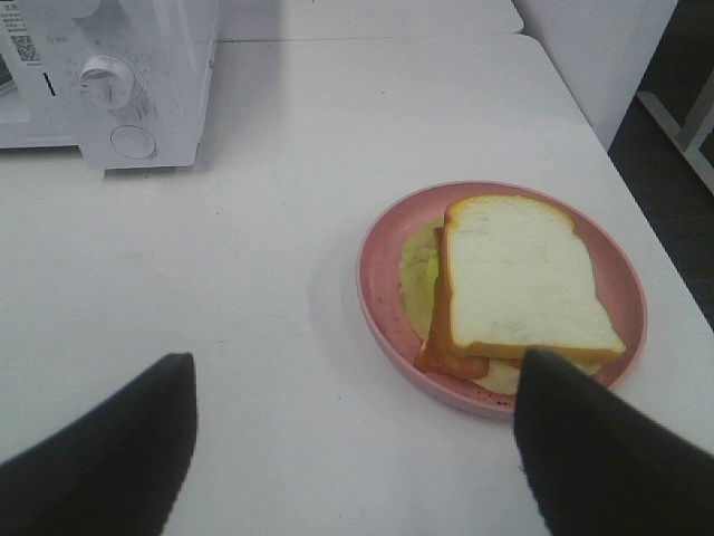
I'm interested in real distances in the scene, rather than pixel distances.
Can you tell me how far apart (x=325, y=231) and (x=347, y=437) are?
18.2 centimetres

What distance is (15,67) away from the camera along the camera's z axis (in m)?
0.42

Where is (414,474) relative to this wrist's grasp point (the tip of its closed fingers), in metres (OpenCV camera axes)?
(0.036, 0.109, 0.226)

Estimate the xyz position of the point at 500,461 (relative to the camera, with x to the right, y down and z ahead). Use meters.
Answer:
(0.090, 0.135, 0.353)

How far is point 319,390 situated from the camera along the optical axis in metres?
0.38

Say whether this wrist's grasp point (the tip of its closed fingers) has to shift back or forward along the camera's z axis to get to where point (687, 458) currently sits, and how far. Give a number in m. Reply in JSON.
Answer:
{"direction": "back", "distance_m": 0.043}

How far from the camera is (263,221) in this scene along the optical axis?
48.7 centimetres

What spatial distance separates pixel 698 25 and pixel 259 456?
2557 mm

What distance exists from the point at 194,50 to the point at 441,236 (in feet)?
0.98

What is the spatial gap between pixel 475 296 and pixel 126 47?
312mm

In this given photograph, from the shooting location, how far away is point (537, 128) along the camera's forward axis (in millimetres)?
584

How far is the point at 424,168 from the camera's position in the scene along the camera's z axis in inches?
21.24

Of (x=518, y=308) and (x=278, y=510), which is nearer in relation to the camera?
(x=278, y=510)

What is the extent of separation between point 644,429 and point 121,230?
46.4 cm

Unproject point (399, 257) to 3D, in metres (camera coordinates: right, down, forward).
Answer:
(0.035, 0.009, 0.446)

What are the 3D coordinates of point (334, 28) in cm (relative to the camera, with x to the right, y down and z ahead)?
(-2.9, -27.8, 71.5)

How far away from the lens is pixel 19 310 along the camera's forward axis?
0.42m

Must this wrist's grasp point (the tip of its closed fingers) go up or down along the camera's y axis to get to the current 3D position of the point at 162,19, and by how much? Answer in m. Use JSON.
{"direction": "up", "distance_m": 0.199}

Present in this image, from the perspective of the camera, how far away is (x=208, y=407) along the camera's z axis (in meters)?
0.37

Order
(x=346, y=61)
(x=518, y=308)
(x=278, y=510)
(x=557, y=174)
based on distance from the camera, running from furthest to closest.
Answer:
1. (x=346, y=61)
2. (x=557, y=174)
3. (x=518, y=308)
4. (x=278, y=510)

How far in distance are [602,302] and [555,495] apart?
353 millimetres

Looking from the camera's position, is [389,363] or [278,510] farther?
[389,363]

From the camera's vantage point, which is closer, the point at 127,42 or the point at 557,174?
the point at 127,42

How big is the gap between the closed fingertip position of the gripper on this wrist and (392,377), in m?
0.28

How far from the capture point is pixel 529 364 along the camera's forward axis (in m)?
0.11

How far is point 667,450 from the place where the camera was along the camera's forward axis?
7.9 centimetres

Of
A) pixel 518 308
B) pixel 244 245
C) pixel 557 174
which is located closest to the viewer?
pixel 518 308
